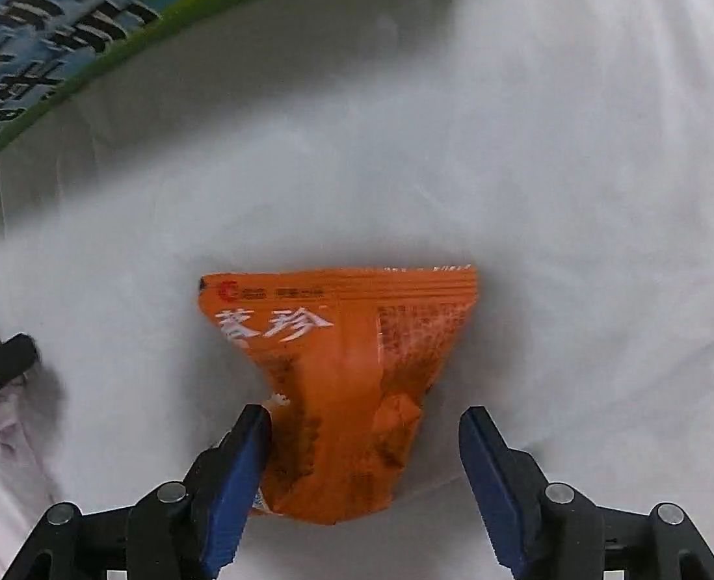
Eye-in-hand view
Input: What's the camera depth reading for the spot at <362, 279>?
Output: About 10.3 cm
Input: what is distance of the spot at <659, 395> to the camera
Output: About 11.1 cm
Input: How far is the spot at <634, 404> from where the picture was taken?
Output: About 11.3 cm
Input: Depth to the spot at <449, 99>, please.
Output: About 10.4 cm
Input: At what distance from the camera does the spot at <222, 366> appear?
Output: About 12.9 cm
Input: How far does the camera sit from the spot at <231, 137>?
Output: About 11.4 cm
